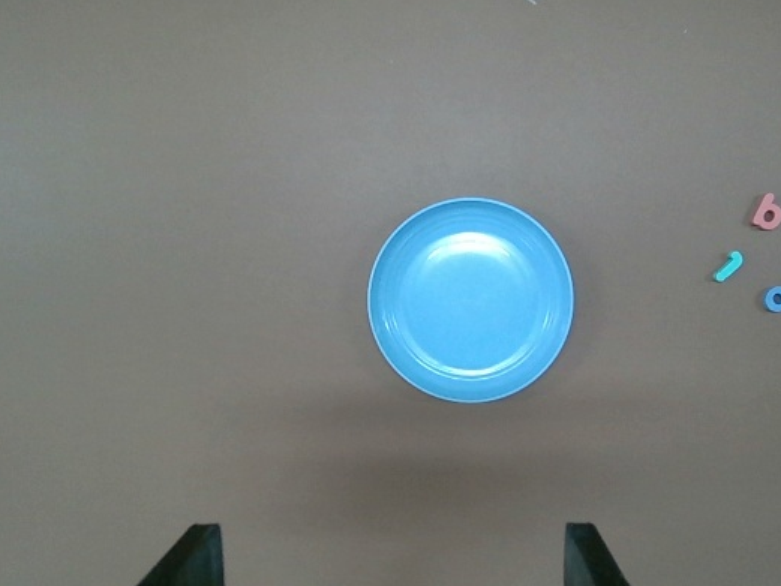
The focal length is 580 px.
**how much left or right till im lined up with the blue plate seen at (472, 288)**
right 50 mm

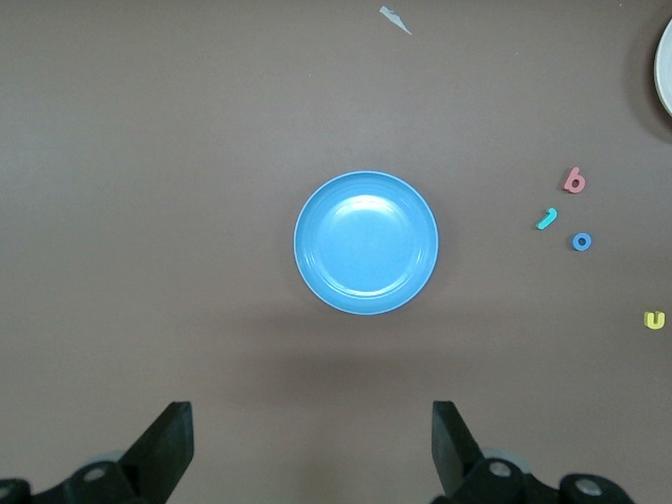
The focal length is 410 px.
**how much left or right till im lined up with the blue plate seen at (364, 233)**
right 45 mm

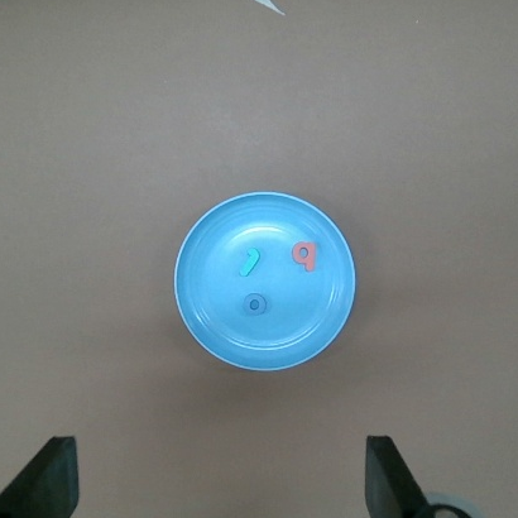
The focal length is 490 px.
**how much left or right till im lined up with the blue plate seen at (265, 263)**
right 23 mm

